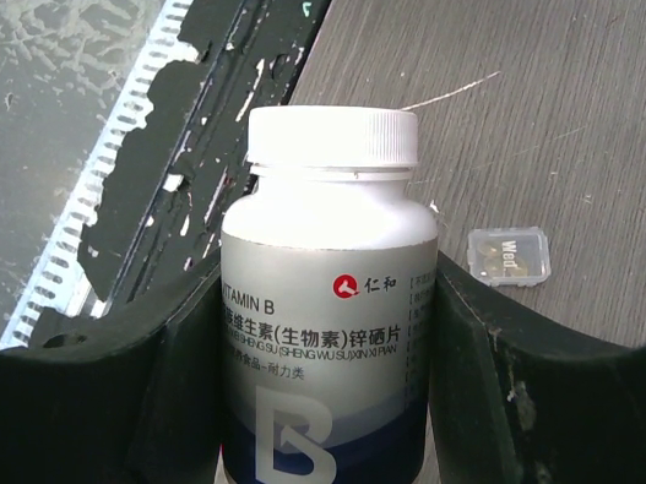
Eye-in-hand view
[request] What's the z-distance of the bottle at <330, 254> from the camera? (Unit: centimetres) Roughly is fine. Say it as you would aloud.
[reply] Nine centimetres.
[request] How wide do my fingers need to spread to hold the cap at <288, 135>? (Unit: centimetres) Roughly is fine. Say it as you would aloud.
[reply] One centimetre.
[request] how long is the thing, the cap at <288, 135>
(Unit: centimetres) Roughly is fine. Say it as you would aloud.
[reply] Four centimetres.
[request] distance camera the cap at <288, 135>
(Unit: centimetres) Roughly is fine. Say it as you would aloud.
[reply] Ten centimetres.
